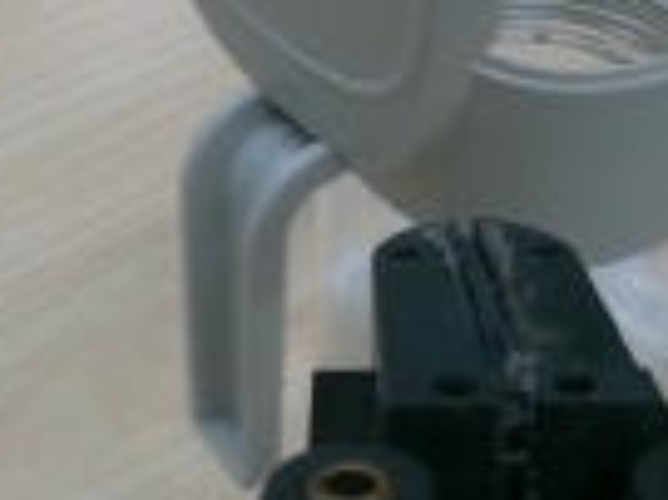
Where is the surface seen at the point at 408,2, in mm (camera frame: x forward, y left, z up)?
(121, -9, 28)

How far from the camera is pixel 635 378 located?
3.17 inches

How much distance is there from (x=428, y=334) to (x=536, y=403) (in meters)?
0.014

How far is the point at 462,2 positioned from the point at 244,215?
57 mm

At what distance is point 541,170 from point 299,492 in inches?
3.81

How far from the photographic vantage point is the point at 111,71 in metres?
0.346

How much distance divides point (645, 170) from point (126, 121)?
0.198m

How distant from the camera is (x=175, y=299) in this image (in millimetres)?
265

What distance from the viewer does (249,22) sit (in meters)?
0.159

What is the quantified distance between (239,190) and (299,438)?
0.083 m

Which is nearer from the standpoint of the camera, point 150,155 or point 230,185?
point 230,185

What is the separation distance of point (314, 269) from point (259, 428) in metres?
0.088

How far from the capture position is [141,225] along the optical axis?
288mm

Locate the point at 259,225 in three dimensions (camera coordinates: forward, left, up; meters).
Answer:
(0.161, 0.011, 0.004)

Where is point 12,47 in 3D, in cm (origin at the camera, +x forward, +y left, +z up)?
(35.8, 10.5, 6.7)

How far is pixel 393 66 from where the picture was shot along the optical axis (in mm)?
129

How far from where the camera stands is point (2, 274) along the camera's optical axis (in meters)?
0.274

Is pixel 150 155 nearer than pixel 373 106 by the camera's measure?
No

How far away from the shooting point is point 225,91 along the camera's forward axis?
1.101 feet

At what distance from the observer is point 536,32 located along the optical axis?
0.715 ft
